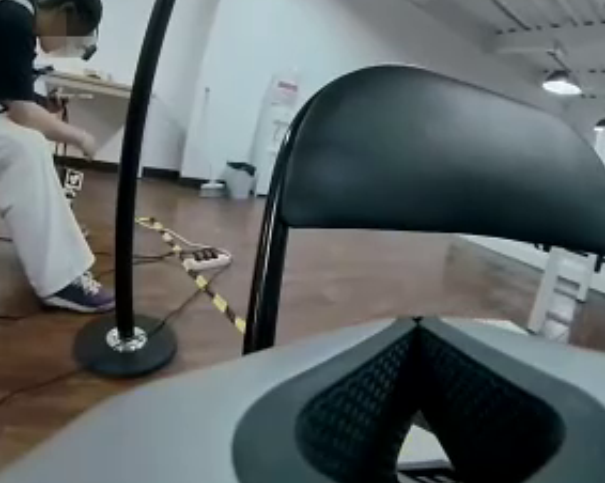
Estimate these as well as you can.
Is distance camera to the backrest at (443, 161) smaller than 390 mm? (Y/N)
Y
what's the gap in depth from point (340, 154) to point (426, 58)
The depth of point (426, 58) minus the depth of point (340, 154) comes out to 3081 mm.
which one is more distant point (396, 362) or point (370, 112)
Between point (370, 112) and point (396, 362), the one that lies farther from the camera is point (370, 112).
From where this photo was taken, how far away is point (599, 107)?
The camera is separated from point (599, 107) by 3119 mm.
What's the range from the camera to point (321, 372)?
Point (321, 372) has a depth from the camera of 87 mm.
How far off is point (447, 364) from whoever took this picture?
The camera sees point (447, 364) at a depth of 92 mm.
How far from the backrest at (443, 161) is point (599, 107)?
Point (599, 107) and the backrest at (443, 161) are 5342 mm apart.
